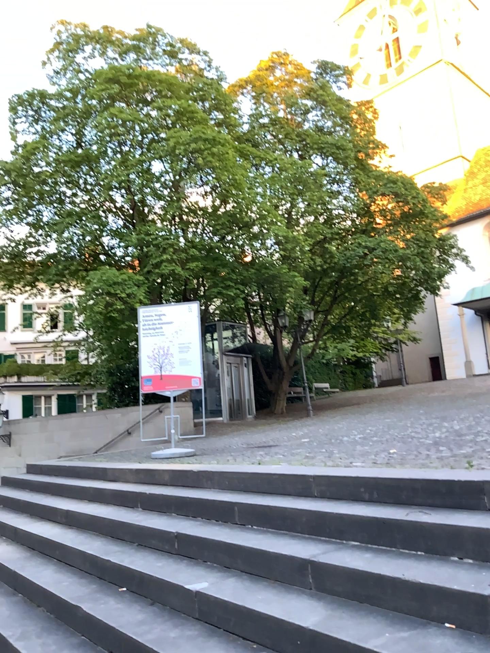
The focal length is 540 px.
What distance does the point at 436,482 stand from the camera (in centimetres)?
280

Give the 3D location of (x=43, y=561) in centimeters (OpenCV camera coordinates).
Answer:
(-158, 191, 427)

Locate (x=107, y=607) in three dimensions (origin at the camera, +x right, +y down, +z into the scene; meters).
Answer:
(-0.78, 1.64, 3.09)

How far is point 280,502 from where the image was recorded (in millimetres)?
3363

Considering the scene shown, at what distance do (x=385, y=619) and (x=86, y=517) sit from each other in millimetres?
3214

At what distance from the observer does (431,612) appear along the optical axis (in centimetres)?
211

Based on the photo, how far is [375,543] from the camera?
107 inches

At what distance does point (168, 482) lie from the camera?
482 cm

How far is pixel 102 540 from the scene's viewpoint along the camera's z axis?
4156mm

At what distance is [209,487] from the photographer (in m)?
4.29

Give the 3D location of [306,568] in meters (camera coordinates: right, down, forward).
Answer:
(0.30, 1.21, 2.62)

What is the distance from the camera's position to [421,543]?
8.30 ft

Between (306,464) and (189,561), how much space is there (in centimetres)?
110

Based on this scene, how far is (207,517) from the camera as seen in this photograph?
12.8 feet
